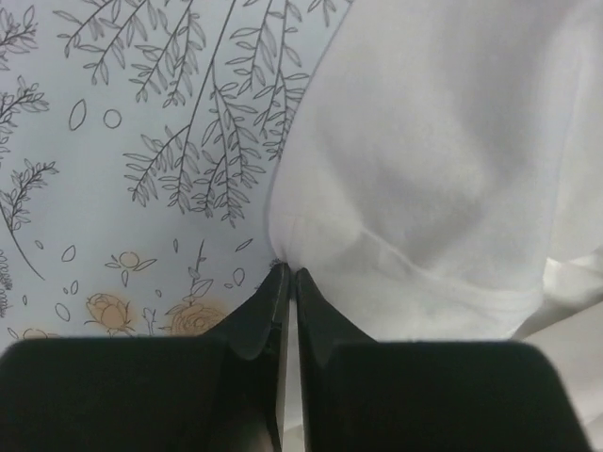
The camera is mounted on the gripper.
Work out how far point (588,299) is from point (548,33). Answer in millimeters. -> Approximately 112 mm
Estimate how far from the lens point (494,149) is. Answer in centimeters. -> Approximately 12.4 cm
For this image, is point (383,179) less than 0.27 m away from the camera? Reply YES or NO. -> YES
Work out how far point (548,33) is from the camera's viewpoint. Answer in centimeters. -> Approximately 10.9 cm
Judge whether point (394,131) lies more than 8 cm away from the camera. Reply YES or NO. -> YES
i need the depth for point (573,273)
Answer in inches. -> Approximately 5.9 in
